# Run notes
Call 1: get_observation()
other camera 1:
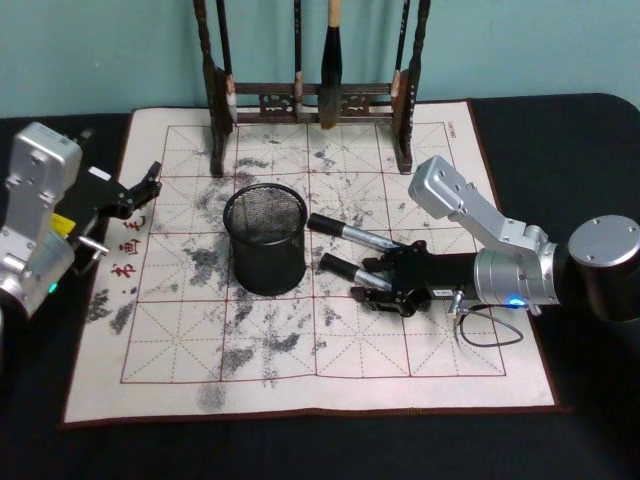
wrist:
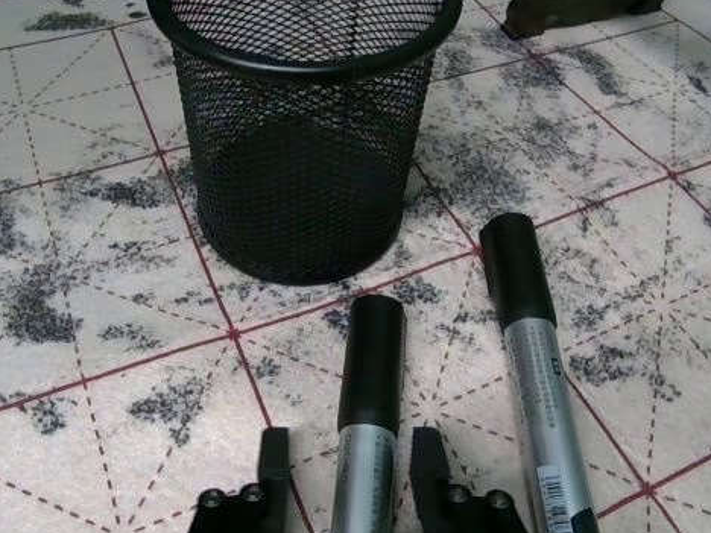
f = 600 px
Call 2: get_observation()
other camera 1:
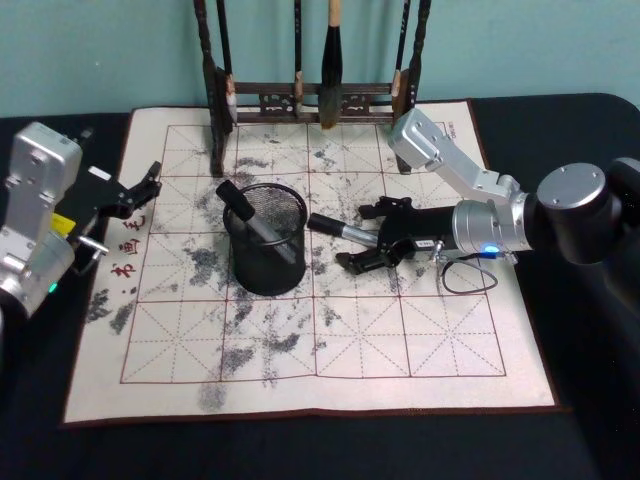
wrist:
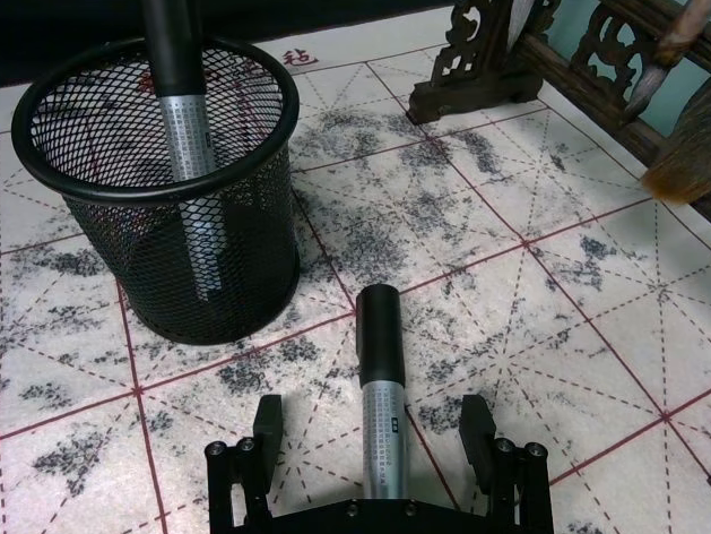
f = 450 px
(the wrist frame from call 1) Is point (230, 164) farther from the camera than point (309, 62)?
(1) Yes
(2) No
1
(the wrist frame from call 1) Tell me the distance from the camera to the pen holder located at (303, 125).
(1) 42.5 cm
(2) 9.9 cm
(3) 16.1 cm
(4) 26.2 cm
3
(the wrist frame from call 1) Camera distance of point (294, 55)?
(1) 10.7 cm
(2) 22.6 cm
2
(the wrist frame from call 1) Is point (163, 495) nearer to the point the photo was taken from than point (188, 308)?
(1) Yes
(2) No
1
